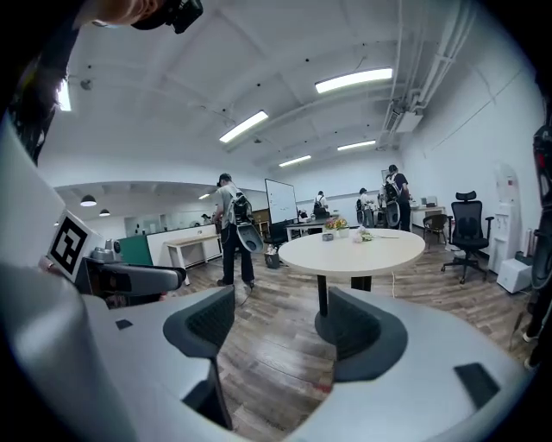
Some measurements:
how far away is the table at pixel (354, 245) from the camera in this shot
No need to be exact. 0.8 meters
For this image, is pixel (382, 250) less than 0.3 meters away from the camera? No
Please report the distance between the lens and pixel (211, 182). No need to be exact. 3.7 meters
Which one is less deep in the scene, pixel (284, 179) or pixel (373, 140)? Pixel (373, 140)
